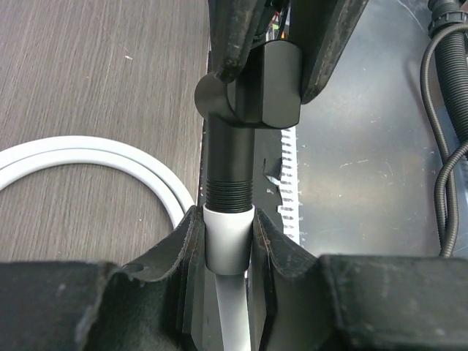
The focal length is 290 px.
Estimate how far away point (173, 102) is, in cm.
34.0
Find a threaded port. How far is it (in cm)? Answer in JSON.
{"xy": [227, 197], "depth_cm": 11.3}
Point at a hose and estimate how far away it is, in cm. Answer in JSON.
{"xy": [25, 159], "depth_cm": 25.8}
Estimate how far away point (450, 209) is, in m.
0.431
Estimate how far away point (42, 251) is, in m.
0.252
